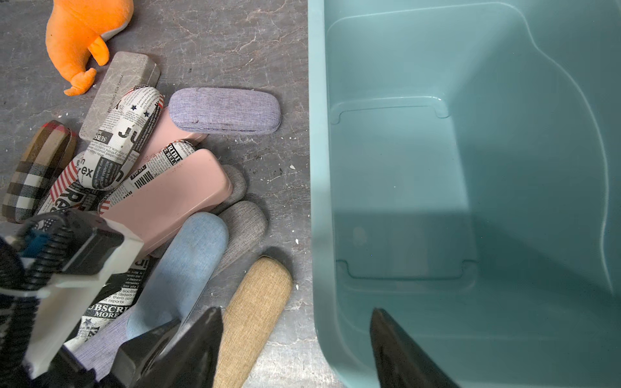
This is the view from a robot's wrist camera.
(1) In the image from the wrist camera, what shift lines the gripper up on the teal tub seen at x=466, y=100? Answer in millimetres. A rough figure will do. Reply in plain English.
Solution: The end effector points straight at the teal tub seen at x=466, y=100 after shifting 211 mm right and 64 mm up.
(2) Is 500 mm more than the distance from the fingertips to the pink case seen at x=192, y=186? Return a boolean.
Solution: true
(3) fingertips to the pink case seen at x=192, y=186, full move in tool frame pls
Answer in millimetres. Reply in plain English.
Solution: In the gripper's own frame, the offset from the fingertips to the pink case seen at x=192, y=186 is 135 mm left, 27 mm down and 185 mm forward.
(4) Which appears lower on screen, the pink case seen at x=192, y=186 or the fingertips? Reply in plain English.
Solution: In the image, the fingertips appear lower than the pink case seen at x=192, y=186.
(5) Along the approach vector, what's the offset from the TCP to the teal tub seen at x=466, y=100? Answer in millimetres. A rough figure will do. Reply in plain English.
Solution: Ignoring sideways offset, the teal tub seen at x=466, y=100 is ahead of the fingertips along the gripper's axis by 235 mm.
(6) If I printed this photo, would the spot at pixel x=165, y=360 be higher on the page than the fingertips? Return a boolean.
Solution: False.
